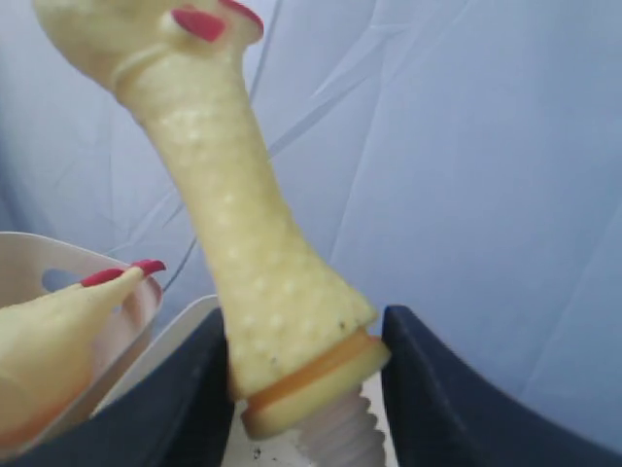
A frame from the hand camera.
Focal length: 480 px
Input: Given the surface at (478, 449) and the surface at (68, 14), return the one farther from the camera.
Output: I think the surface at (68, 14).
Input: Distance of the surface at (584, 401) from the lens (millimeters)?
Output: It's 512 mm away.
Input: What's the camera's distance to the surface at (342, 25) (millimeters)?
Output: I'd estimate 475 mm.
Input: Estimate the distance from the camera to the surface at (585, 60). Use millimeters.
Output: Looks like 429 mm.
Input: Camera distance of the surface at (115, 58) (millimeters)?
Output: Roughly 115 mm.
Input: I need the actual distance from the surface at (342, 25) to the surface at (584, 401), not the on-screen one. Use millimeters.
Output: Somewhere around 465 mm.
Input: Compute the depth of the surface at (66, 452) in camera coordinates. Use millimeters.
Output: That's 62 mm.
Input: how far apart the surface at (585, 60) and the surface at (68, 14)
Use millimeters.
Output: Straight line: 446 mm.
